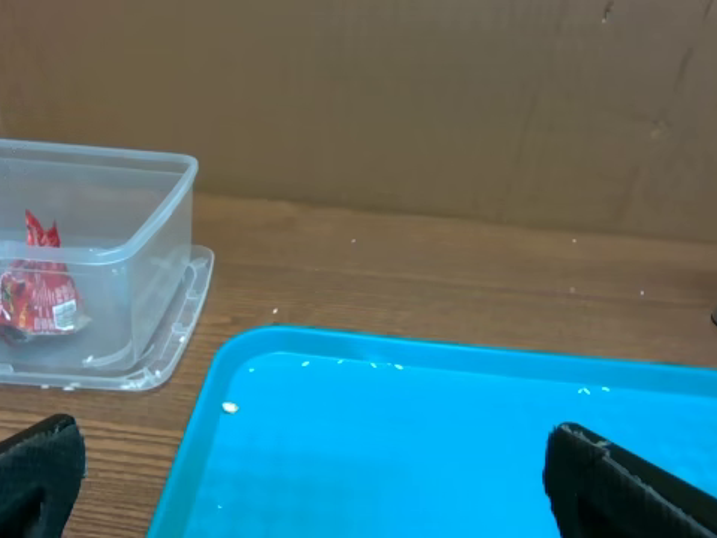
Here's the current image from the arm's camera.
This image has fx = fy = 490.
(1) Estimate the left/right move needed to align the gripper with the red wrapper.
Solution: 17.3cm left
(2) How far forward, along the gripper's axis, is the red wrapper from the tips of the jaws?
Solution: 18.4cm
